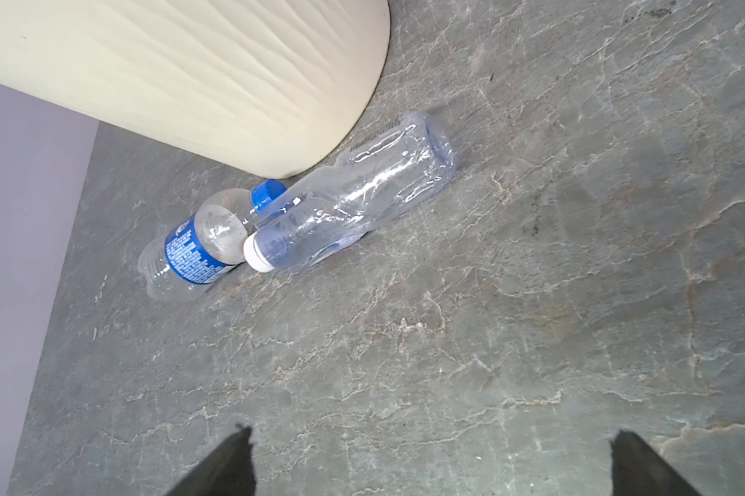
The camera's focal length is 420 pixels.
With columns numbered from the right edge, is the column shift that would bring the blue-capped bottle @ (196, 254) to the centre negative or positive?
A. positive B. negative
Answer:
B
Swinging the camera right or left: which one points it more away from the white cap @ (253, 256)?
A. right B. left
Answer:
A
